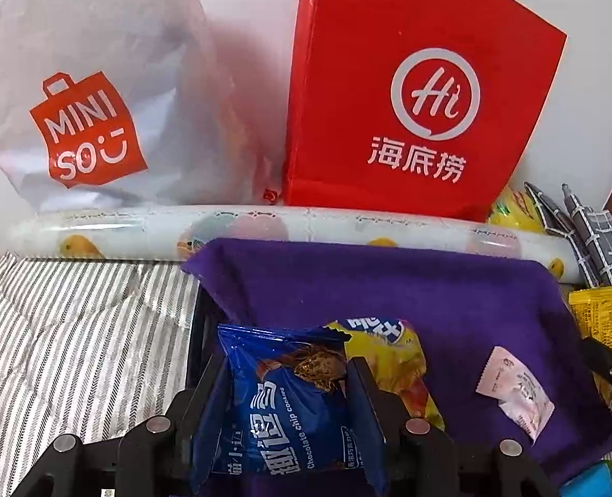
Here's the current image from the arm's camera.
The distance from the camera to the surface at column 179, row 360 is 18 centimeters.
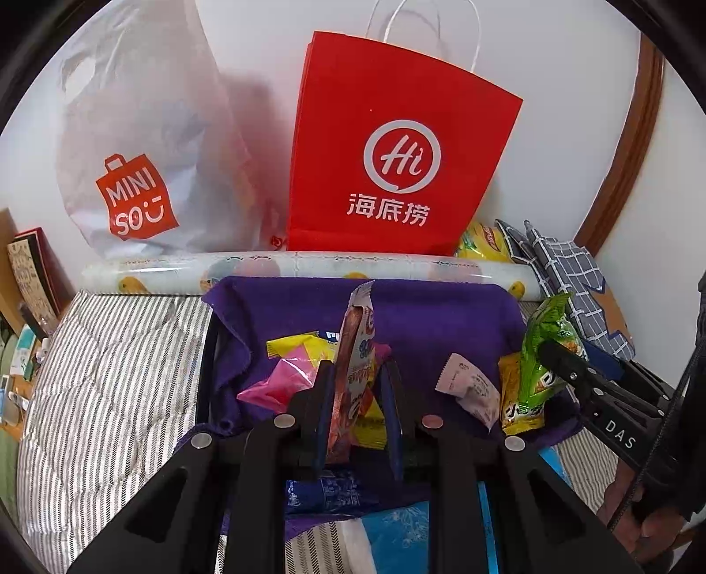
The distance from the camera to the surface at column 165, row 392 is 18 centimeters.
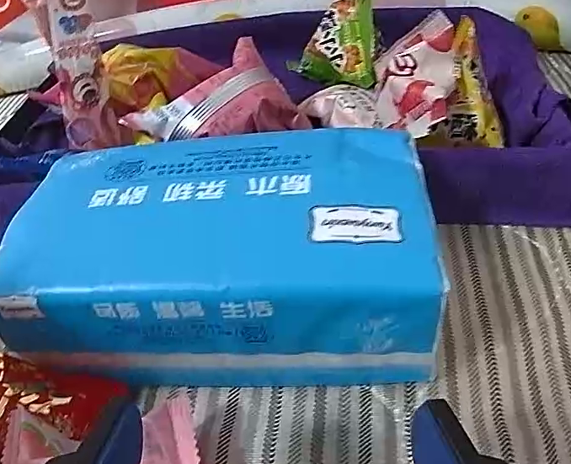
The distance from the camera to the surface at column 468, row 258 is 22 centimeters.
